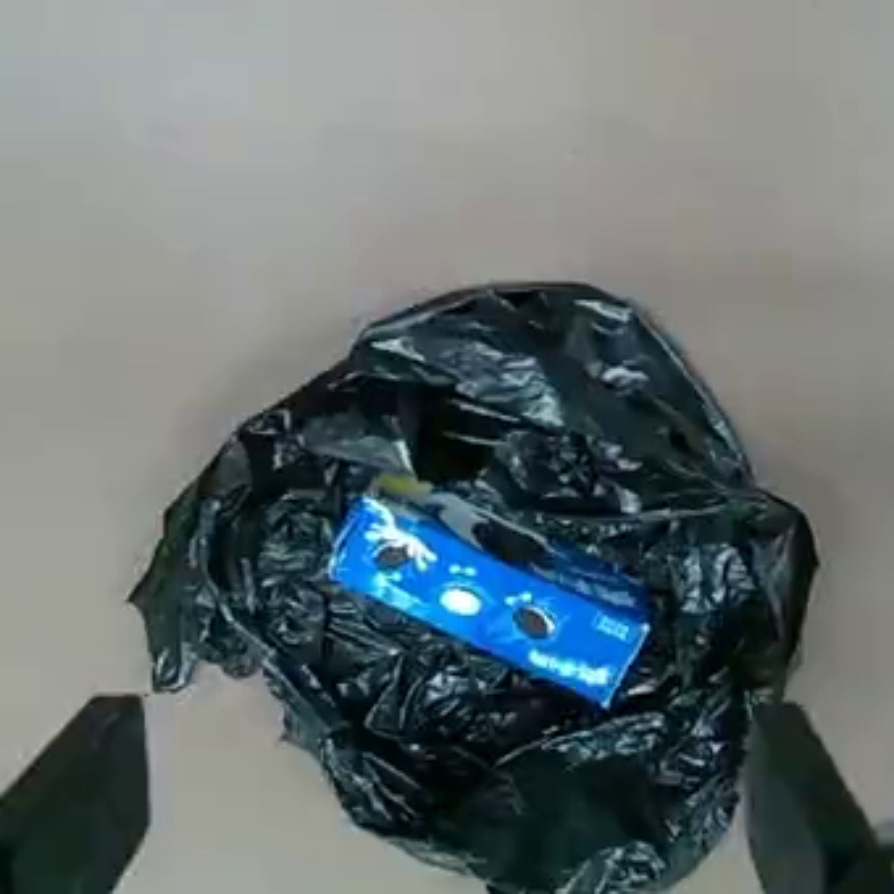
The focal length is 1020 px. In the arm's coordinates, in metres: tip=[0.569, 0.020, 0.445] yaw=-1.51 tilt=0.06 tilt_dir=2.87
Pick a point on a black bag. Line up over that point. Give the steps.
Black bag: pixel (535, 398)
Spot straight below the gripper: (517, 352)
Gap right in the picture ≈ 0.010 m
Gap up in the picture ≈ -0.022 m
Picture right, in the arm's axes = (cos(yaw), sin(yaw)) = (cos(-1.51), sin(-1.51)) = (0.061, -0.998)
Picture up, in the arm's axes = (-sin(yaw), cos(yaw)) = (0.998, 0.061)
Move = gap right * picture right + gap up * picture up = 0.010 * (0.061, -0.998) + (-0.022) * (0.998, 0.061) = (-0.021, -0.011) m
Goal = tip + move = (0.569, 0.020) + (-0.021, -0.011) = (0.548, 0.009) m
Length of the move = sqrt((-0.021)^2 + (-0.011)^2) = 0.024 m
Lined up before the move (within 0.02 m)? 0.024 >= 0.02, so no
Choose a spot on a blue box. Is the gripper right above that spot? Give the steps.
Blue box: pixel (550, 613)
Spot straight below the gripper: (517, 352)
Gap right in the picture ≈ 0.018 m
Gap up in the picture ≈ -0.152 m
Picture right, in the arm's axes = (cos(yaw), sin(yaw)) = (cos(-1.51), sin(-1.51)) = (0.061, -0.998)
Picture up, in the arm's axes = (-sin(yaw), cos(yaw)) = (0.998, 0.061)
Move = gap right * picture right + gap up * picture up = 0.018 * (0.061, -0.998) + (-0.152) * (0.998, 0.061) = (-0.151, -0.027) m
Goal = tip + move = (0.569, 0.020) + (-0.151, -0.027) = (0.418, -0.007) m
Length of the move = sqrt((-0.151)^2 + (-0.027)^2) = 0.153 m
Lined up (within 0.02 m)? 0.153 >= 0.02, so no
